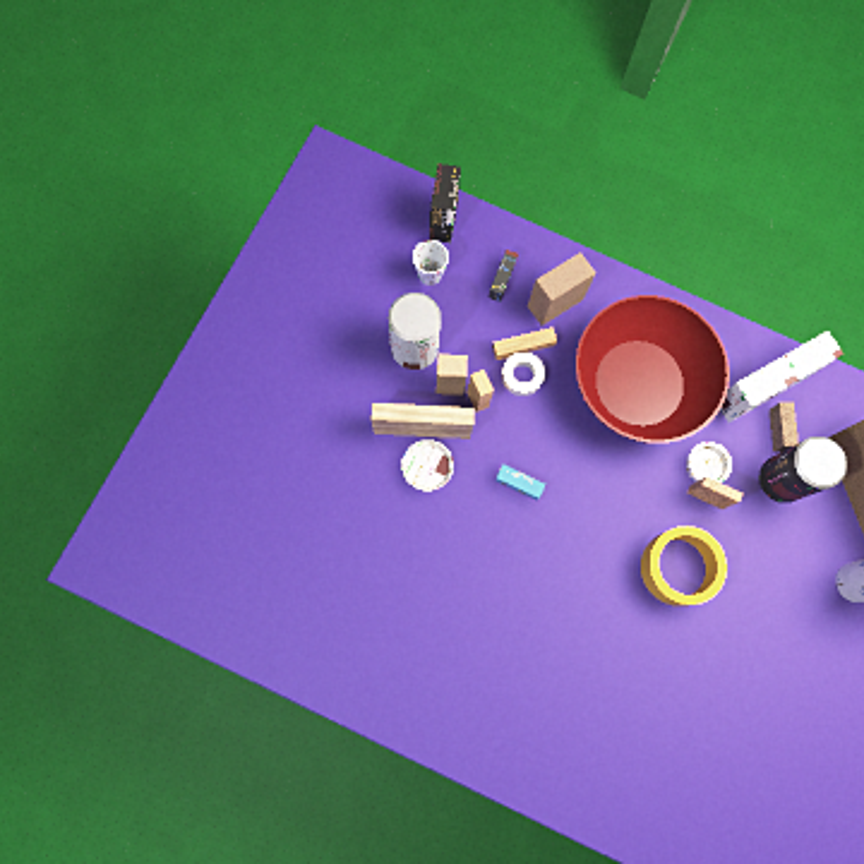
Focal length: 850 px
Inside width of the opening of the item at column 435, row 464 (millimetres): 65
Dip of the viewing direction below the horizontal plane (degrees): 76
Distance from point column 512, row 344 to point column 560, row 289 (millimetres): 106
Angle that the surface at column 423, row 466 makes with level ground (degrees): 1
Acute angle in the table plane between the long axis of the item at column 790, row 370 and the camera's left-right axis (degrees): 29
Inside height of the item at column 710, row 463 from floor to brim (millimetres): 17
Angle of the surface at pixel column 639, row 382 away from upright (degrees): 90
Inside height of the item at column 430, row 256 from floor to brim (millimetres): 56
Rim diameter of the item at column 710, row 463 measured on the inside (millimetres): 48
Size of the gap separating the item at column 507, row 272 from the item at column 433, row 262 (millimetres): 69
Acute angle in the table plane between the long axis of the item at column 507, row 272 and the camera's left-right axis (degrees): 69
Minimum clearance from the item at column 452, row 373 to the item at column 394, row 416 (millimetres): 39
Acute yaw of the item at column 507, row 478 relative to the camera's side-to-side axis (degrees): 26
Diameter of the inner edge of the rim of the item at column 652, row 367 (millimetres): 196
